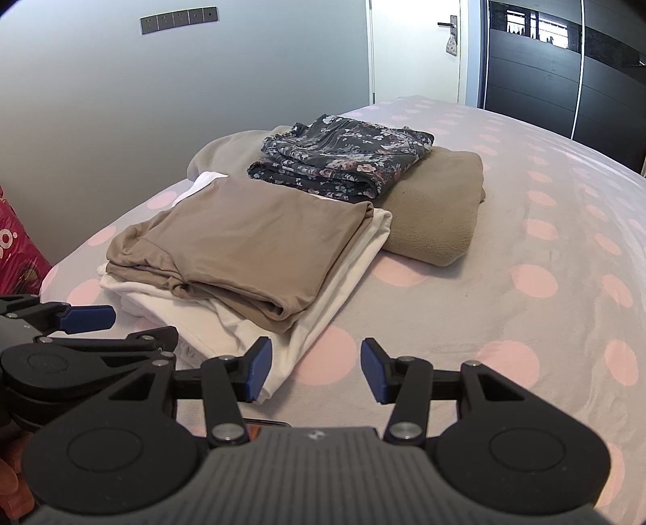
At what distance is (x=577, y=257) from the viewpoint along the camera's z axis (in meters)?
0.365

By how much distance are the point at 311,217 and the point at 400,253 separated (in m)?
0.120

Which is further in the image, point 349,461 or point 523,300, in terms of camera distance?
point 523,300

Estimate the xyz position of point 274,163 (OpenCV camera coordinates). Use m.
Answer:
(-0.066, -0.167, 0.445)

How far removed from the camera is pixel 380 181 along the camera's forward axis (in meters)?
0.353

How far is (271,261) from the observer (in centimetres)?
29.6

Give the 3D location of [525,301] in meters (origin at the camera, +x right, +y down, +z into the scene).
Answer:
(0.257, 0.038, 0.308)

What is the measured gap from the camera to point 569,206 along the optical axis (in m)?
0.490

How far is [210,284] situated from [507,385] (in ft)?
0.801

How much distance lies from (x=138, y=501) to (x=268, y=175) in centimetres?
46.5

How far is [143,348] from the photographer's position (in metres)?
0.136

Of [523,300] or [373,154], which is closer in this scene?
[523,300]

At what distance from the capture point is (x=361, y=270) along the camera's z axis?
0.328 metres

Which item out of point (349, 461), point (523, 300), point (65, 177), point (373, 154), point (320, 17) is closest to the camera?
point (349, 461)

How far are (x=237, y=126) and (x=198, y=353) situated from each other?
170.0cm

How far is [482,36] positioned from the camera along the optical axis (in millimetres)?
1539

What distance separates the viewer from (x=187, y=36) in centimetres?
108.2

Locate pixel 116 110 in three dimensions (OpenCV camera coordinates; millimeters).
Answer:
(-930, -744, 1028)

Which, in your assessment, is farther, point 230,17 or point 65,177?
point 230,17

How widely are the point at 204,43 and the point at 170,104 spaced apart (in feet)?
1.266

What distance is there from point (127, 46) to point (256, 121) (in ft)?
3.152

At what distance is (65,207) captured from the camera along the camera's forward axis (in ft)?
3.341

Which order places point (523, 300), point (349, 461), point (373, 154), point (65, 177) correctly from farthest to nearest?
1. point (65, 177)
2. point (373, 154)
3. point (523, 300)
4. point (349, 461)
